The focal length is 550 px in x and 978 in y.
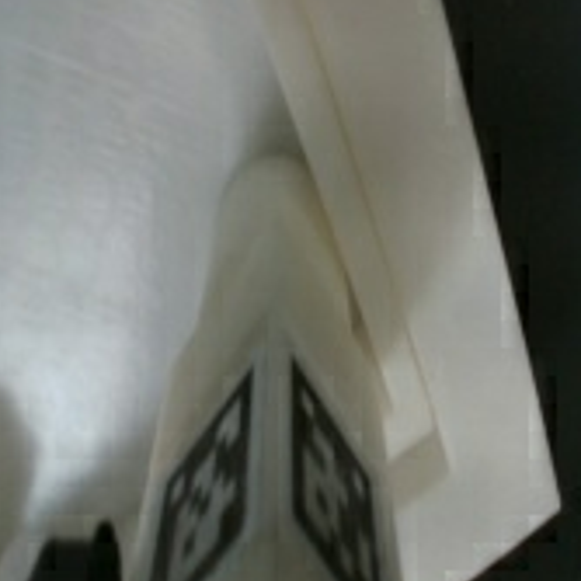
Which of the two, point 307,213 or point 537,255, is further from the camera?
point 537,255

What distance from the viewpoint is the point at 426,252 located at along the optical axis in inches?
4.27

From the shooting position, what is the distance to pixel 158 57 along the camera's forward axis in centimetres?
12.4

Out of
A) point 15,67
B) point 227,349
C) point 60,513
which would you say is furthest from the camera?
point 60,513

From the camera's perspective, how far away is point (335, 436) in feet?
0.245

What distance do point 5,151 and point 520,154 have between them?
12.2 centimetres

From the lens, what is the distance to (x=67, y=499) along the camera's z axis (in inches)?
6.30

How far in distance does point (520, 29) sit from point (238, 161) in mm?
67

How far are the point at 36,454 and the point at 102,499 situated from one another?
19 millimetres

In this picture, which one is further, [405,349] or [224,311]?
[405,349]

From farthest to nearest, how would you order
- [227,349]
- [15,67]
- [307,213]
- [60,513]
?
[60,513], [15,67], [307,213], [227,349]

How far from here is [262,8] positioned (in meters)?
0.096

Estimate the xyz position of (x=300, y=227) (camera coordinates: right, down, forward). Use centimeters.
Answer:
(0.2, -0.6, 9.9)

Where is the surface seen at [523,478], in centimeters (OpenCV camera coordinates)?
(5.3, 2.4, 12.4)

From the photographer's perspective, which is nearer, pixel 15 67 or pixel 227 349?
pixel 227 349

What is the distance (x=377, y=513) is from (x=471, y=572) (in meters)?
0.071

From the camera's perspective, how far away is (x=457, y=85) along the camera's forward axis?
0.325 ft

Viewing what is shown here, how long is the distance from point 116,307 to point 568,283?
0.117 meters

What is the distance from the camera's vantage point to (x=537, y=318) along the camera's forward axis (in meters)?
0.144

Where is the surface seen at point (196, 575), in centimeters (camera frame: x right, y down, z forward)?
(-1.1, 1.8, 6.4)

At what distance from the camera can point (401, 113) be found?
0.330ft

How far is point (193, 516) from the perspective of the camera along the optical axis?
7.0cm

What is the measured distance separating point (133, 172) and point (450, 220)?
0.073 metres
